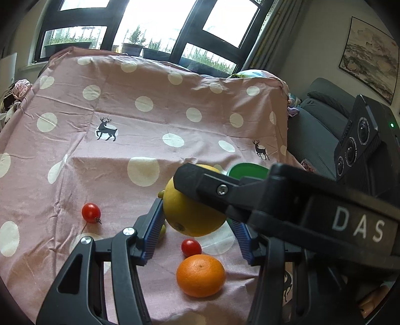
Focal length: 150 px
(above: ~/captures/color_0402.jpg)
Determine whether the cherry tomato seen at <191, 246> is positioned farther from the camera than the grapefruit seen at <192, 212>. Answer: Yes.
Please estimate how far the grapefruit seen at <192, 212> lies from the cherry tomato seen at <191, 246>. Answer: Around 14.5 centimetres.
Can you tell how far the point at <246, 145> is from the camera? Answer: Around 62.5 centimetres.
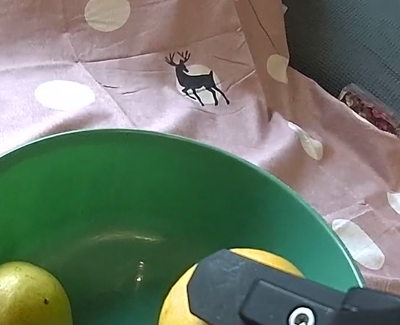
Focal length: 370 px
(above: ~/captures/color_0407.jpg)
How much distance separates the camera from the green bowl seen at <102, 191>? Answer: Around 21.5 centimetres.
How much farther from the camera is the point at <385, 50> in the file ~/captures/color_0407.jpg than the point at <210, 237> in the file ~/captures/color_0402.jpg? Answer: 37.2 centimetres.
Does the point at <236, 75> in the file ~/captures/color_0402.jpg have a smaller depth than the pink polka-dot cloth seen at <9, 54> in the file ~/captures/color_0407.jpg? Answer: No.
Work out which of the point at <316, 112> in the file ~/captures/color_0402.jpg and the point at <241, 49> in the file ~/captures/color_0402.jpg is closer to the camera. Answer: The point at <316, 112> in the file ~/captures/color_0402.jpg.
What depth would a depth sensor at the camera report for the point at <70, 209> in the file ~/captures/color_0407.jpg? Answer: Around 20.6 centimetres.
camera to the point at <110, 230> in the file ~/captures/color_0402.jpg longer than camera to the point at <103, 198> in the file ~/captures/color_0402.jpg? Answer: No.
